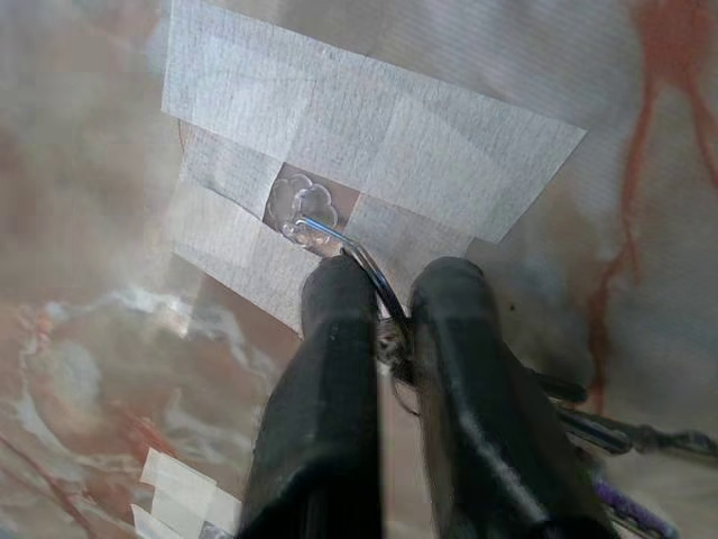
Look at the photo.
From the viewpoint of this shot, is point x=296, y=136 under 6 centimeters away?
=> no
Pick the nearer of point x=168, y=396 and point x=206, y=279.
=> The closer one is point x=206, y=279.
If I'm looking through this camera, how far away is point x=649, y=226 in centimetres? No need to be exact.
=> 10 centimeters.
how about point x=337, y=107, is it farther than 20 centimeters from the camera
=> no
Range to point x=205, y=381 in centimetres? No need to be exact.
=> Its depth is about 19 centimeters.
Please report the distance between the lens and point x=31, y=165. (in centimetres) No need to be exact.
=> 18 centimeters.
